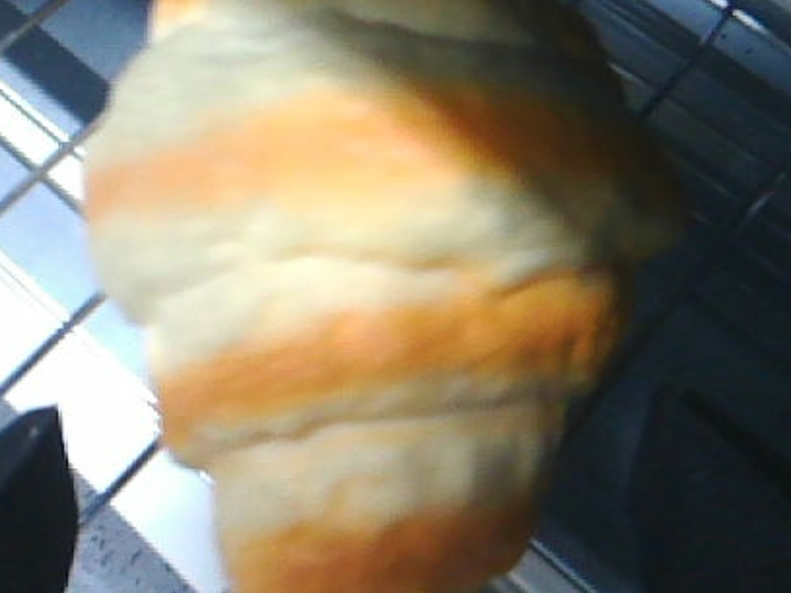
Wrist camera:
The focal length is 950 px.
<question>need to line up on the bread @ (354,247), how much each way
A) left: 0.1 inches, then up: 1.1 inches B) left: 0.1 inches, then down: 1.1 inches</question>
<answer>A</answer>
